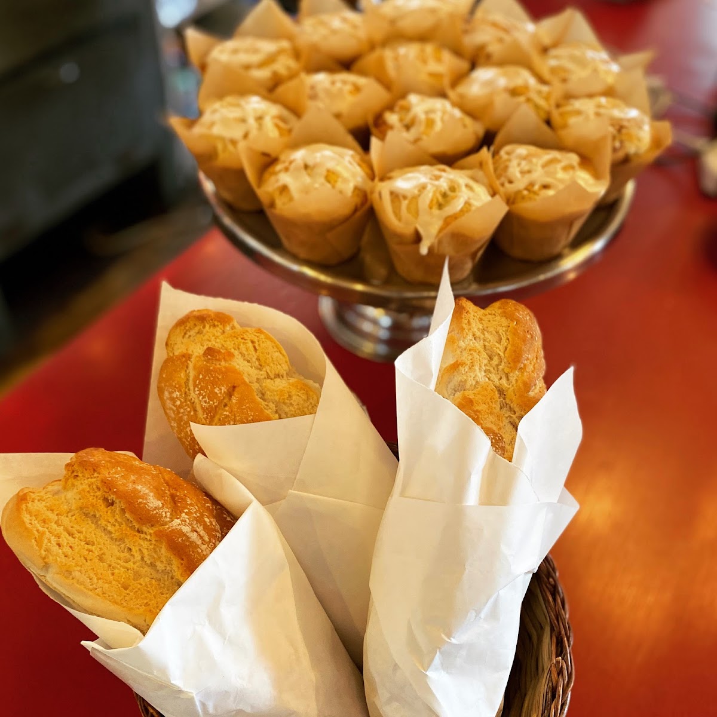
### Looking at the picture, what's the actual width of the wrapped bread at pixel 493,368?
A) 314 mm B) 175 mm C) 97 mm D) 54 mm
D

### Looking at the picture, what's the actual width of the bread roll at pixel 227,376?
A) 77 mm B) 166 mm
A

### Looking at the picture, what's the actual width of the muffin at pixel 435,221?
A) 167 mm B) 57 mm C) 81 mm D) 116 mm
C

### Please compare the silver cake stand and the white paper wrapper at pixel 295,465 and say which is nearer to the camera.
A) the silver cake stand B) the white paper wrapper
B

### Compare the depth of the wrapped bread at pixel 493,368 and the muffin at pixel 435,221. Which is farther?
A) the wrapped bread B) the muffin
B

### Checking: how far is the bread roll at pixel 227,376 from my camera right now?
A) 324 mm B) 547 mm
B

